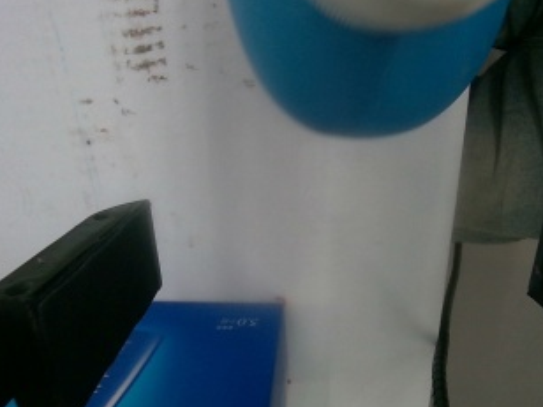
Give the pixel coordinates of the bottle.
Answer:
(372, 76)

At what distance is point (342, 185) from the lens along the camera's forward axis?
305 mm

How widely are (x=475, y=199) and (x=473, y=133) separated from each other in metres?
0.07

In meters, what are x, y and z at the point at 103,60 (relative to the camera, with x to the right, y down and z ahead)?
(-0.123, -0.106, 0.293)

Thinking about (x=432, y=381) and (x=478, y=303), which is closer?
(x=432, y=381)

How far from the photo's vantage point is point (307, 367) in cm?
37.1

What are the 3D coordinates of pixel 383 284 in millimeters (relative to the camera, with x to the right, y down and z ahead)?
(99, 72, 332)

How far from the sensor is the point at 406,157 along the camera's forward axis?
292mm

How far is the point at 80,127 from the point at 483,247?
39.98 inches

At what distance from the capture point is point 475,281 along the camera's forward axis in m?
1.03

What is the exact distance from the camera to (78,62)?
295mm

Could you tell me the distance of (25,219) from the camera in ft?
1.13

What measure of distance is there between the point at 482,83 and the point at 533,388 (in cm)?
118.7

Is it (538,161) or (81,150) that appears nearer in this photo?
(81,150)

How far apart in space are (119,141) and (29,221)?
0.11 meters

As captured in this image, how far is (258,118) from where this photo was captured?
0.966 feet

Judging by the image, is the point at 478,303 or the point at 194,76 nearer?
the point at 194,76

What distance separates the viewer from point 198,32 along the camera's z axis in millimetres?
278
